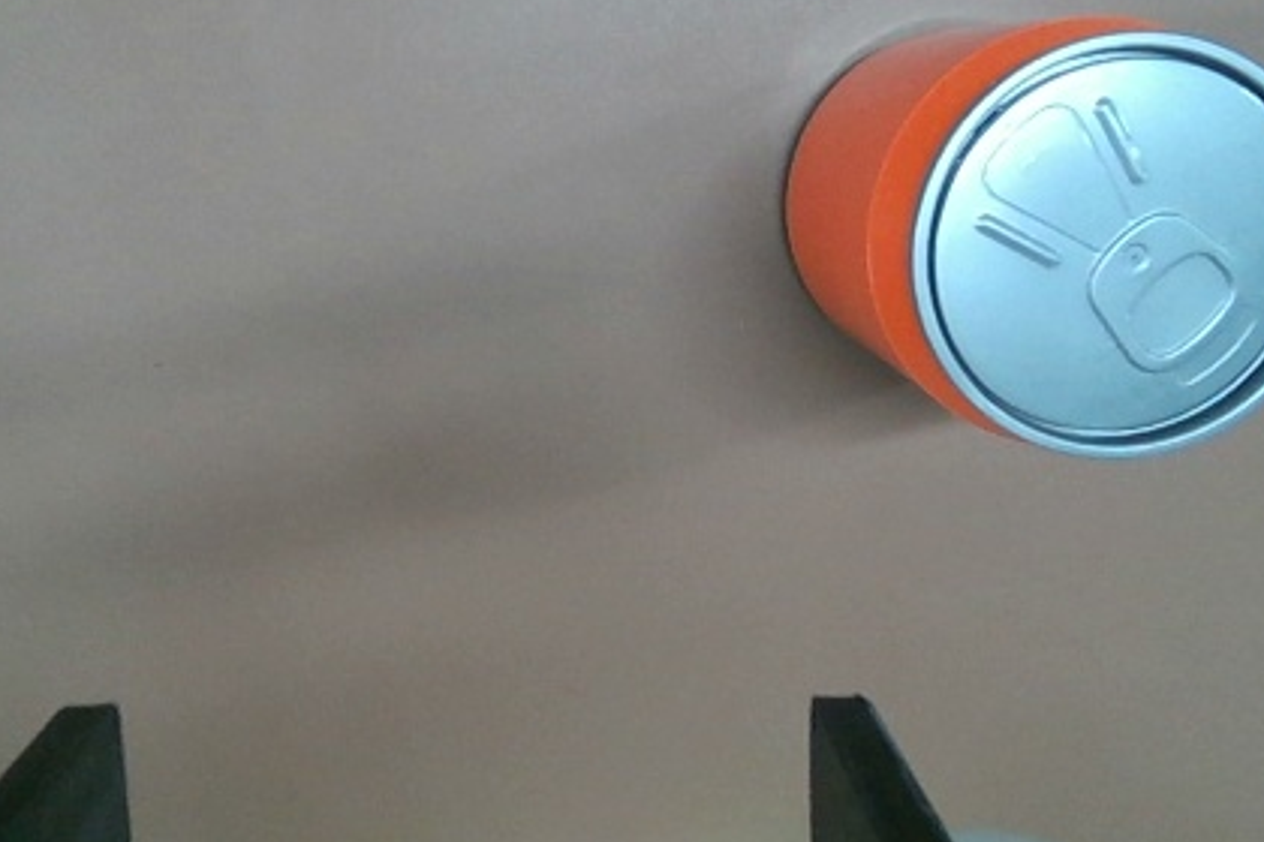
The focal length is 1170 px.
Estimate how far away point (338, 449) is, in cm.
66.8
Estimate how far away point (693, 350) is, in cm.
65.6
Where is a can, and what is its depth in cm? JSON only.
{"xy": [1069, 221], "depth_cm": 44.1}
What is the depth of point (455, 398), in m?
0.662
